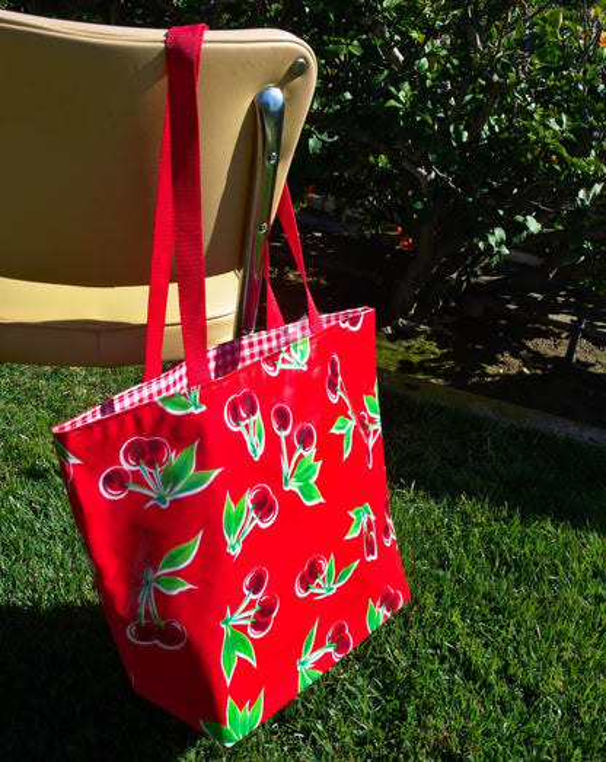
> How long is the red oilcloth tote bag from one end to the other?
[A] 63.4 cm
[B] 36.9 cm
A
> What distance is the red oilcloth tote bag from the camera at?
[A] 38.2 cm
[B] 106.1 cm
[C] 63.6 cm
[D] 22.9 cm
B
